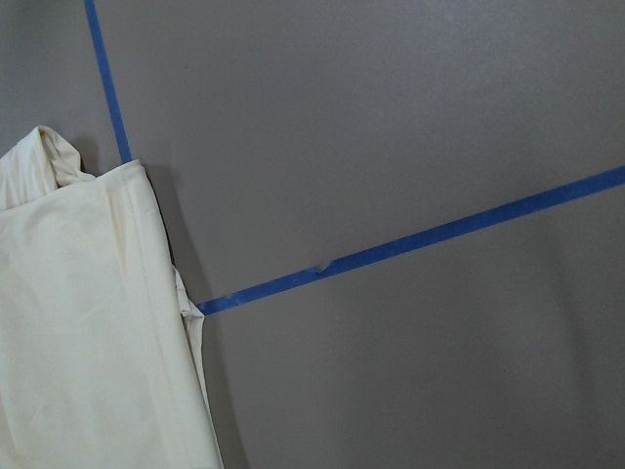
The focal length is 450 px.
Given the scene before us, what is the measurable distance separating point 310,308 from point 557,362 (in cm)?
15.5

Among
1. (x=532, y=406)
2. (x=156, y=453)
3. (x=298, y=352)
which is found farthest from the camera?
(x=156, y=453)

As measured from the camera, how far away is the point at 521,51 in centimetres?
28.2

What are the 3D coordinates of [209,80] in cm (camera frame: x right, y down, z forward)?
(-8.1, -11.8, 34.9)

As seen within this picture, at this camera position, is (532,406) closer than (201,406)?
Yes

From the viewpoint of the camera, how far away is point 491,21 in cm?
28.9

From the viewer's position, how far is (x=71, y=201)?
37.1cm

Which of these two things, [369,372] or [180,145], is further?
[180,145]

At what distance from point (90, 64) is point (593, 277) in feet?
1.36

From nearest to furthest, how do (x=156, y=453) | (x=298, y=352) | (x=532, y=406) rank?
(x=532, y=406)
(x=298, y=352)
(x=156, y=453)

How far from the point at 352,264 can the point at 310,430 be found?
0.385ft

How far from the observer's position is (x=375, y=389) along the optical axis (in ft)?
0.97

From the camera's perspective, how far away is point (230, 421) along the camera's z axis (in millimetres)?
330

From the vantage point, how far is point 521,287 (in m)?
0.27

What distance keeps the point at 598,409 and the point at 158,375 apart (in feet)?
0.95

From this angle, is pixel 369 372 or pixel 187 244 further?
pixel 187 244

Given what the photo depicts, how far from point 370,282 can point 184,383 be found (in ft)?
0.51

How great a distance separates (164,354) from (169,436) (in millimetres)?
60

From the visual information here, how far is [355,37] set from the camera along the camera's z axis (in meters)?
0.32

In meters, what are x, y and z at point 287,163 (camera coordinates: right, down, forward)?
(-0.019, -0.050, 0.324)

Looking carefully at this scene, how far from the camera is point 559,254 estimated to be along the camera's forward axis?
26.9 cm

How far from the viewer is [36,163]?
14.97 inches

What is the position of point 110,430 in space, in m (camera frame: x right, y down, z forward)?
(-0.158, 0.154, 0.352)
